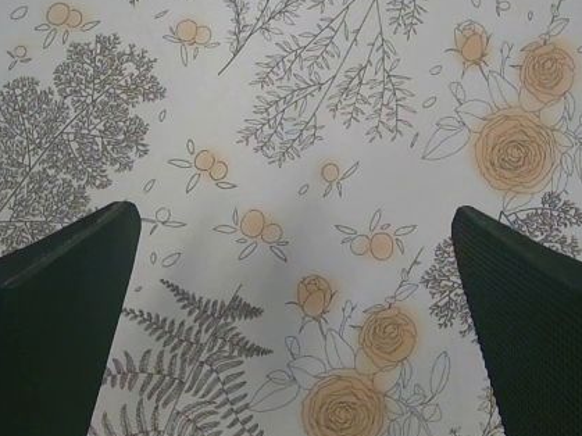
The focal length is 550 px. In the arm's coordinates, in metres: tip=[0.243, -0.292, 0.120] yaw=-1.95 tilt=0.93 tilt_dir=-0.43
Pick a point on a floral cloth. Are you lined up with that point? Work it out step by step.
Floral cloth: at (302, 35)
Spot straight below the gripper: (280, 200)
Offset right in the picture ≈ 0.009 m
Offset up in the picture ≈ 0.077 m
Picture right, in the arm's axes = (cos(yaw), sin(yaw)) = (cos(-1.95), sin(-1.95)) = (-0.370, -0.929)
Picture up, in the arm's axes = (-sin(yaw), cos(yaw)) = (0.929, -0.370)
Move = offset right × picture right + offset up × picture up = 0.009 × (-0.370, -0.929) + 0.077 × (0.929, -0.370) = (0.068, -0.037) m
Target = tip + move = (0.243, -0.292) + (0.068, -0.037) = (0.311, -0.329) m
Distance to move = √(0.068² + (-0.037)²) = 0.077 m
Lined up (within 0.02 m)? 0.077 ≥ 0.02, so no
